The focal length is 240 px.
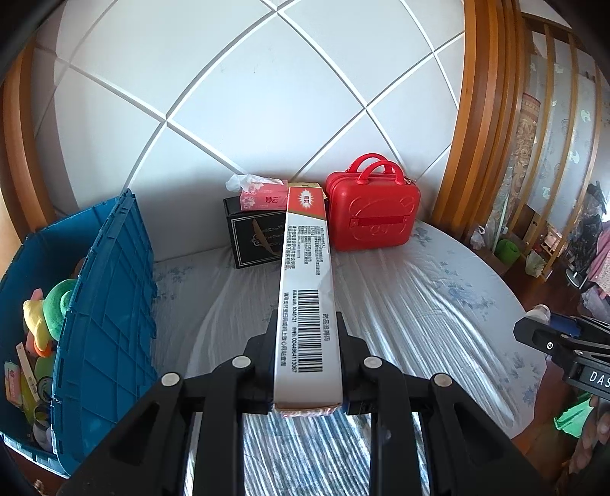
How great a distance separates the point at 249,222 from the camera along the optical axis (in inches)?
23.18

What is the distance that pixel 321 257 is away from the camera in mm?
112

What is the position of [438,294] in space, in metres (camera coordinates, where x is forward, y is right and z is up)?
(0.613, 0.400, -0.108)

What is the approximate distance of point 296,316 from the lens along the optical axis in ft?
0.29

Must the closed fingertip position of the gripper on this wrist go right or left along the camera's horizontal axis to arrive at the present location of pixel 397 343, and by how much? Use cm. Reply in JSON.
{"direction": "right", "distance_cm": 22.0}

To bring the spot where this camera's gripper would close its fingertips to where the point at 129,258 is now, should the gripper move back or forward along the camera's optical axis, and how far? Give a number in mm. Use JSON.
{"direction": "forward", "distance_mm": 225}

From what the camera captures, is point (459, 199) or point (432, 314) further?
point (459, 199)

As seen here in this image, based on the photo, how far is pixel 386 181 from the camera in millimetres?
636

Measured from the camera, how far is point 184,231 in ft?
2.19

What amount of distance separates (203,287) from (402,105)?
0.88 meters

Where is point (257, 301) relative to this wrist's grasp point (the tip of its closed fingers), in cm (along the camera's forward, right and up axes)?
(45.4, -12.0, -7.5)

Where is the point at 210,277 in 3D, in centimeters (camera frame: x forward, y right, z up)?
(64.0, -27.2, -5.6)

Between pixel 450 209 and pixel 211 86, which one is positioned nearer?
pixel 211 86

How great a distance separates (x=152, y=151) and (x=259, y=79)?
1.128 feet

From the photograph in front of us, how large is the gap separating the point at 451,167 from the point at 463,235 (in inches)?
16.80

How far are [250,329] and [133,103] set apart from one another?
659 mm

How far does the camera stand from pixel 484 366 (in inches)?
16.45

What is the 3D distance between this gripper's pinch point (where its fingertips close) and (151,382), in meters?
0.36

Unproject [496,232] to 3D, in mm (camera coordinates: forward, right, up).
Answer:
(1147, 1266, 169)

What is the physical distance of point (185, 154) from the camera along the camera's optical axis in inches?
20.98

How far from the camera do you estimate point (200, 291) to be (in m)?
0.60

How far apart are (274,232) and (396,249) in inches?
16.74

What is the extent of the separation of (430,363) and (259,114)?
76.4 cm

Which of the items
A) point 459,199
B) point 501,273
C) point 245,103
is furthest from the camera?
point 501,273

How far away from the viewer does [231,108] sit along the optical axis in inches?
19.86

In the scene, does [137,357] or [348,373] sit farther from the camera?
[137,357]

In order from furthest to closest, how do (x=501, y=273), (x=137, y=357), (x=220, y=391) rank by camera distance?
(x=501, y=273) → (x=137, y=357) → (x=220, y=391)
